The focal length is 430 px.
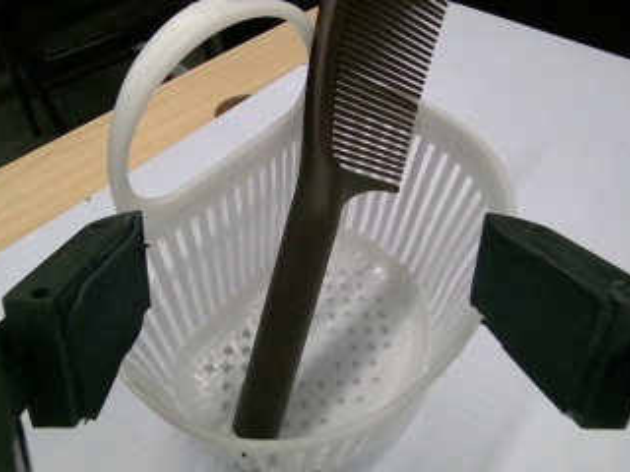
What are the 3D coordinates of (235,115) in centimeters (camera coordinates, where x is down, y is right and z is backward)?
(-8.9, -5.9, -31.1)

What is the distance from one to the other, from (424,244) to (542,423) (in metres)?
0.09

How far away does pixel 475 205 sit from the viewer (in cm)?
15.5

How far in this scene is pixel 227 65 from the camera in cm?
39.0

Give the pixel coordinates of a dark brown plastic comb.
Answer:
[312,244]

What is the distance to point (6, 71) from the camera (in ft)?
4.86

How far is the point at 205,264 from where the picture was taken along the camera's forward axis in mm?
162

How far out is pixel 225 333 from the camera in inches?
7.63

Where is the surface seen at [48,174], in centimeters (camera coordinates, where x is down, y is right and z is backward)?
(-4.5, -19.4, -29.5)

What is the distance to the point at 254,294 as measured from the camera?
20.0 cm

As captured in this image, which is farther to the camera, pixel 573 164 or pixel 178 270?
pixel 573 164

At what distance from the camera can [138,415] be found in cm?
17.8

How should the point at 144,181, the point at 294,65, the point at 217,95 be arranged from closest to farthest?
the point at 144,181 → the point at 217,95 → the point at 294,65

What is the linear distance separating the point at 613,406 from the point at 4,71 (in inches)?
76.92

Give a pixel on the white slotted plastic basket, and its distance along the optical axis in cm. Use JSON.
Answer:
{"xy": [455, 177], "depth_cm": 16.4}

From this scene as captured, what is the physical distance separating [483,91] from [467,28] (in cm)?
10.3

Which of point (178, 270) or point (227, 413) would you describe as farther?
point (227, 413)

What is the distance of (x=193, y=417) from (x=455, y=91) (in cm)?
30.1

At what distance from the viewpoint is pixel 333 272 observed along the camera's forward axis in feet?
0.73
